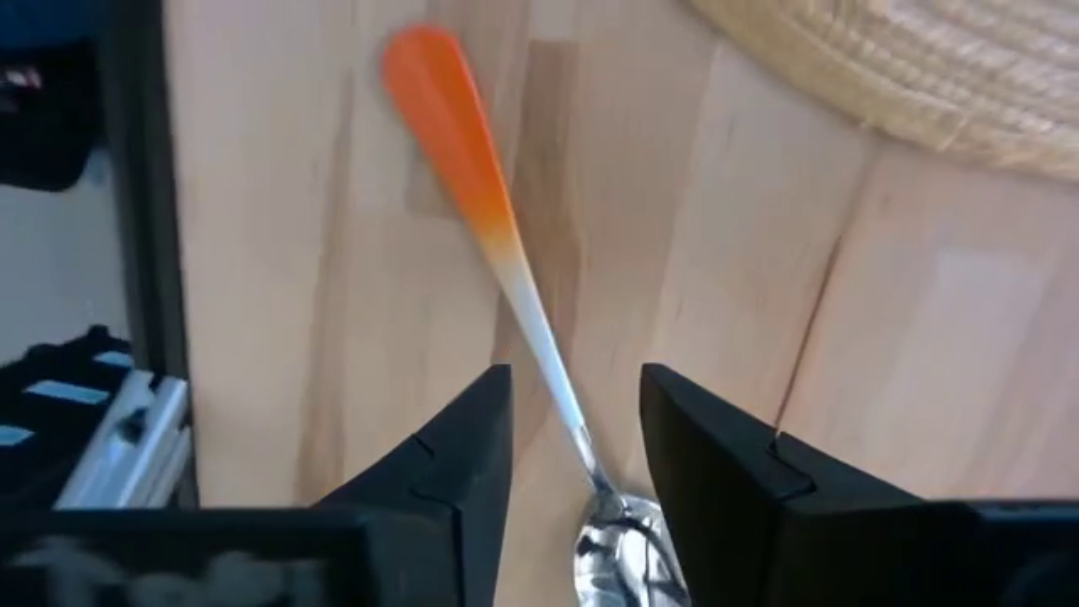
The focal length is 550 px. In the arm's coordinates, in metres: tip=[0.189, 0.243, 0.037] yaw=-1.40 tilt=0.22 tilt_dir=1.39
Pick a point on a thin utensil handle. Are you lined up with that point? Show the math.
Thin utensil handle: pixel (425, 66)
Where the gripper would land: (608, 324)
Gap right in the image ~ -0.048 m
Gap up in the image ~ 0.065 m
Image right, in the arm's axes = (cos(yaw), sin(yaw)) = (cos(-1.40), sin(-1.40)) = (0.170, -0.985)
Image up, in the arm's axes = (-sin(yaw), cos(yaw)) = (0.985, 0.170)
Move = gap right * image right + gap up * image up = -0.048 * (0.170, -0.985) + 0.065 * (0.985, 0.170) = (0.056, 0.058) m
Goal = tip + move = (0.189, 0.243) + (0.056, 0.058) = (0.245, 0.301) m
Distance to move = sqrt(0.056**2 + 0.058**2) = 0.081 m
Lined up (within 0.02 m)? 0.081 >= 0.02, so no
